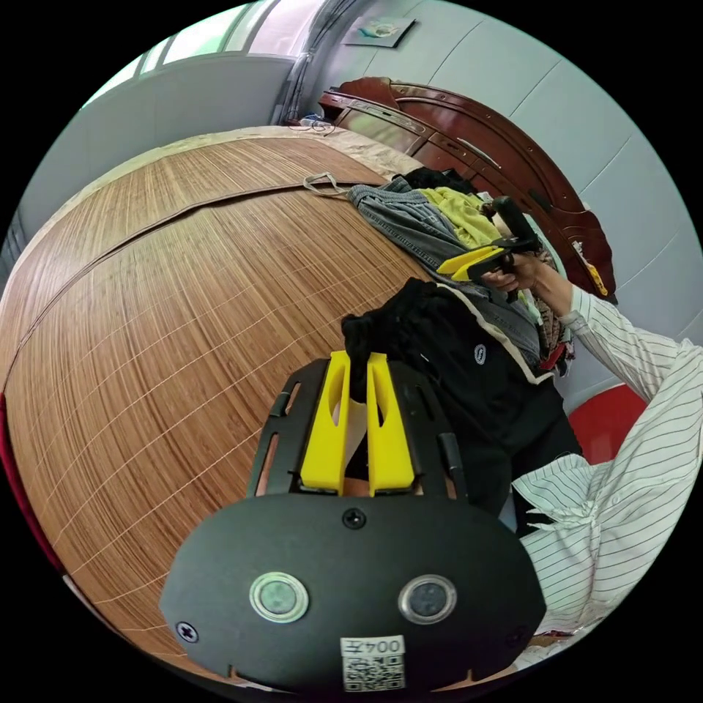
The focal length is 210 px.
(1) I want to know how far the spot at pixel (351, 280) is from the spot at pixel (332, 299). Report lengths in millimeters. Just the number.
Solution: 64
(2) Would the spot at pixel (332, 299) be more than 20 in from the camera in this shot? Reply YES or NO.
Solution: NO
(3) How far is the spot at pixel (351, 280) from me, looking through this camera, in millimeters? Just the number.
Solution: 367
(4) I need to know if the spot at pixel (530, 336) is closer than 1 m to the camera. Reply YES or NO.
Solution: YES
